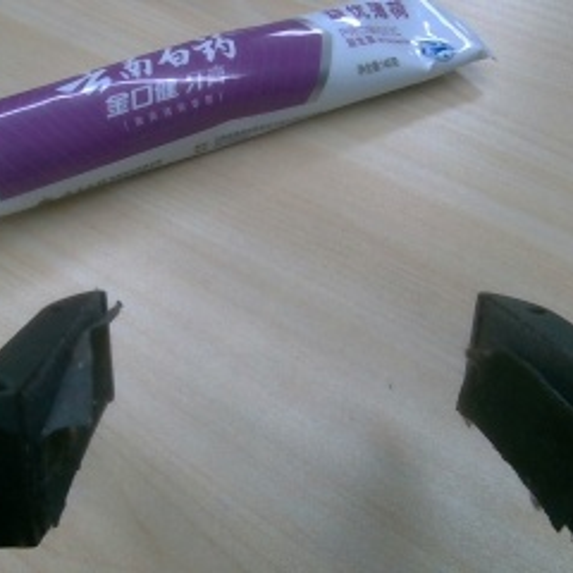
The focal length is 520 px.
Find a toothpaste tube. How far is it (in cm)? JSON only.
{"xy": [201, 94], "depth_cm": 15.1}
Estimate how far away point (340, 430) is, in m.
0.131
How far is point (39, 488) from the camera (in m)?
0.066
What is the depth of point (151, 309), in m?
0.147
